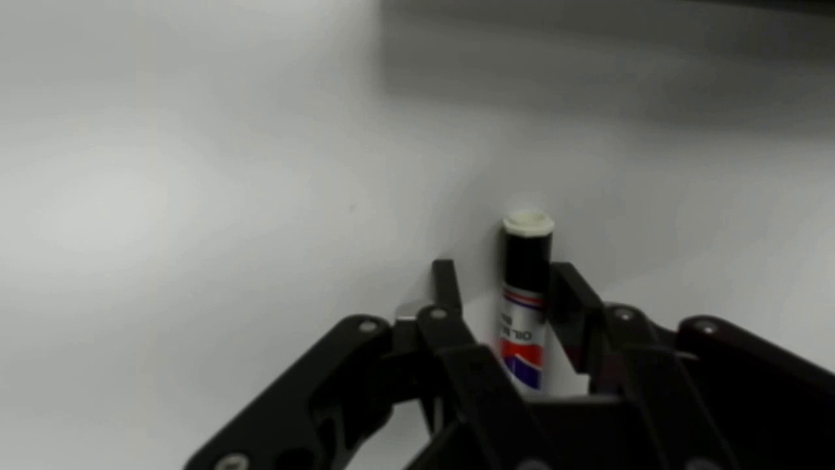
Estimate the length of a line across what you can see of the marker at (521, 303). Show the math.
Physical size ≈ 1.4 cm
Opposite edges: (500, 302), (543, 304)
Size in pixels = sqrt((543 - 500)^2 + (304 - 302)^2) = 43 px
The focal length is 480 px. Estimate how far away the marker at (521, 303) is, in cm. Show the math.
Depth = focal length * physical size / size in pixels = 480 * 1.4 / 43 = 15.6 cm
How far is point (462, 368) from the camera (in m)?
0.096
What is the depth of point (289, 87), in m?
0.147
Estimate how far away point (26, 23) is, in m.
0.138
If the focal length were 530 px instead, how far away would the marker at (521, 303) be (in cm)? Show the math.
Depth = focal length * physical size / size in pixels = 530 * 1.4 / 43 = 17.3 cm
